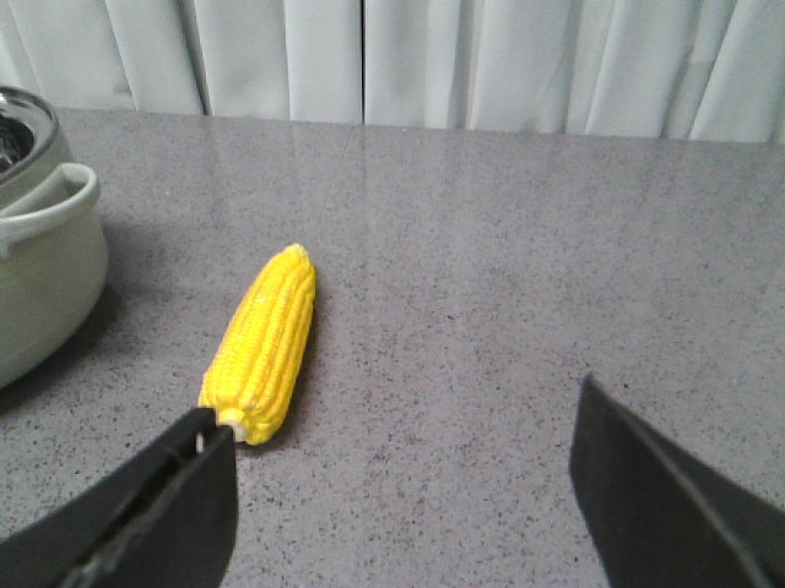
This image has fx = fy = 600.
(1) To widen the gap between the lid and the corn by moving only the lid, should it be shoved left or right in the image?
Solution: Left.
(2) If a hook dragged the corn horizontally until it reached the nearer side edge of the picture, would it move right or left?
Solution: Left.
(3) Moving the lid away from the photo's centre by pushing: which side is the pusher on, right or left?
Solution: Right.
